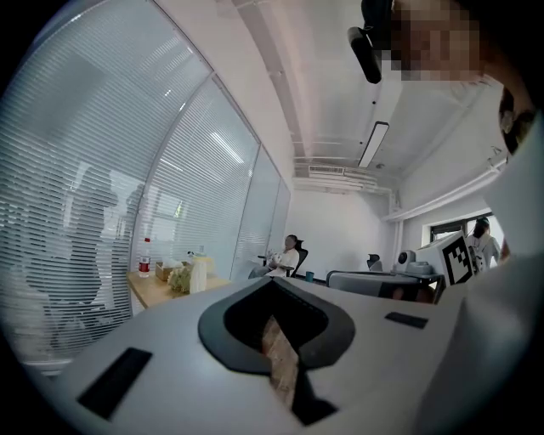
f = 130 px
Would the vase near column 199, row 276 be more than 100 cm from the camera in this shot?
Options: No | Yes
No

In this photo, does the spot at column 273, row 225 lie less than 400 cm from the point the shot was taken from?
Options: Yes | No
Yes

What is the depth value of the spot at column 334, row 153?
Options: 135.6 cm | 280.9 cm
280.9 cm

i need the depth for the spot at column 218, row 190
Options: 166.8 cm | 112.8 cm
112.8 cm

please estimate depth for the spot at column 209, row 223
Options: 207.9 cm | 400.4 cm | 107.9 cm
107.9 cm

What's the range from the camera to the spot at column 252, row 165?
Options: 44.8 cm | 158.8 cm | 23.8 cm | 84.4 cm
158.8 cm

